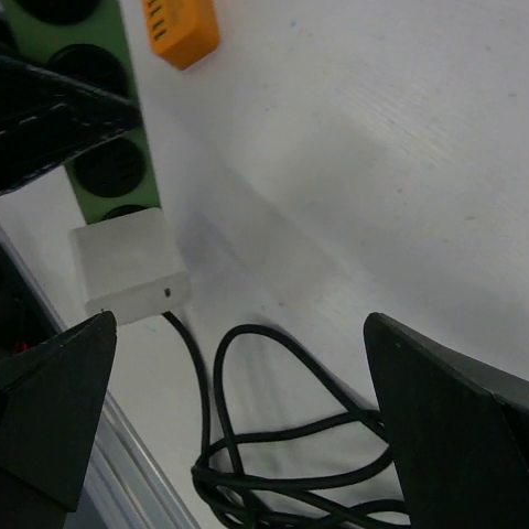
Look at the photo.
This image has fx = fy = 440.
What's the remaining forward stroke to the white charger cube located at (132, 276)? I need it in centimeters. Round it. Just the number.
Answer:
6
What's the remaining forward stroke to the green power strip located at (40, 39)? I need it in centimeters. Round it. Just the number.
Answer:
10
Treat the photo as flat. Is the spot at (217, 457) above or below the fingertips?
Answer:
below
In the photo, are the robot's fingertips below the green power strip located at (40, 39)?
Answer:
yes
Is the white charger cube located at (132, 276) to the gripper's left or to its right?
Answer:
left
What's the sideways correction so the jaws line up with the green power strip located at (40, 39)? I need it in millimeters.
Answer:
82 left
